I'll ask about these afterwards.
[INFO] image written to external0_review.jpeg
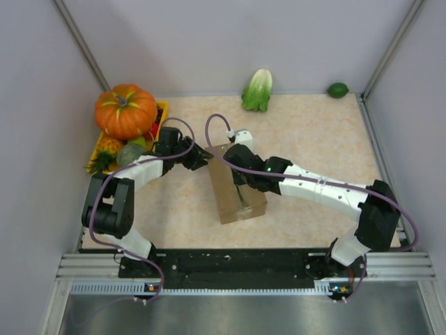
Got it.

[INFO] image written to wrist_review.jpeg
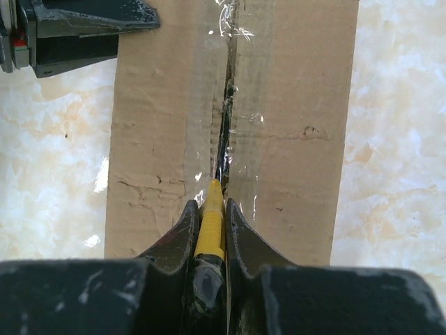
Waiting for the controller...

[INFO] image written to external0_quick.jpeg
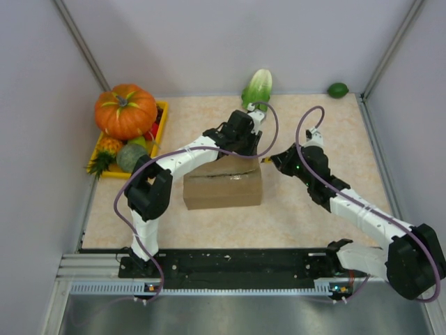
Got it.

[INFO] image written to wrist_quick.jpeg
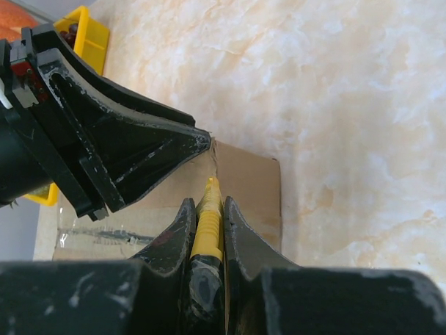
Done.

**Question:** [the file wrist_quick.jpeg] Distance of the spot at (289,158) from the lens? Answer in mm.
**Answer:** Depth: 291 mm.

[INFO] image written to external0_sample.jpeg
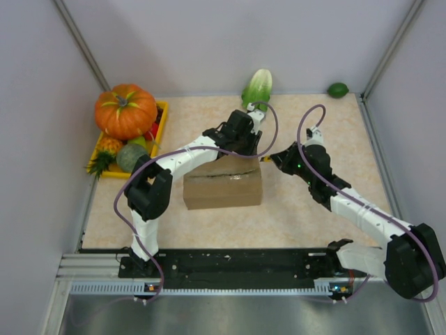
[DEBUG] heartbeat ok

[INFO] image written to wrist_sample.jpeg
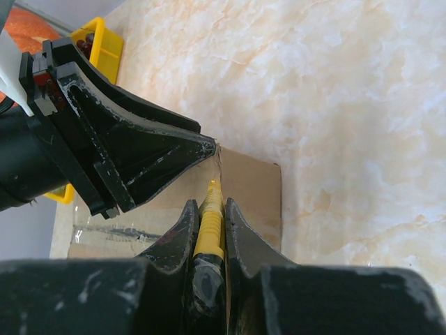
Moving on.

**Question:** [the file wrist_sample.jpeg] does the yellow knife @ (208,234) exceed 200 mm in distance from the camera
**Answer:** no

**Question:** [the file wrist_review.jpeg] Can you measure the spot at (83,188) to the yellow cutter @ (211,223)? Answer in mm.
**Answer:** My estimate is 253 mm.

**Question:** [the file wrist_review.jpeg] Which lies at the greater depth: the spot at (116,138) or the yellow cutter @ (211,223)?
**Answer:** the spot at (116,138)

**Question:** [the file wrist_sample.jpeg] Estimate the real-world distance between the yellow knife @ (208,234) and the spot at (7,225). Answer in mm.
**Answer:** Just about 768 mm.

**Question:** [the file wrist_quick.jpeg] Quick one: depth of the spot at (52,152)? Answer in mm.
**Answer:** Its depth is about 145 mm.

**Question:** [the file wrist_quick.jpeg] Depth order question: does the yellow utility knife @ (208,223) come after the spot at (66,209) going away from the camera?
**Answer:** no

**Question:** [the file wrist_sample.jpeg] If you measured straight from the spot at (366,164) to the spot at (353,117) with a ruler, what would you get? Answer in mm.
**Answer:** Looks like 47 mm.

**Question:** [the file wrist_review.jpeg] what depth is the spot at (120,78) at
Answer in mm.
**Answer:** Close to 195 mm.

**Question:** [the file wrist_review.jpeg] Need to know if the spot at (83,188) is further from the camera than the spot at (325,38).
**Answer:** yes

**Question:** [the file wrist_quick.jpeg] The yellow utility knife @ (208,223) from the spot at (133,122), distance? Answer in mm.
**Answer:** Best guess: 88 mm.

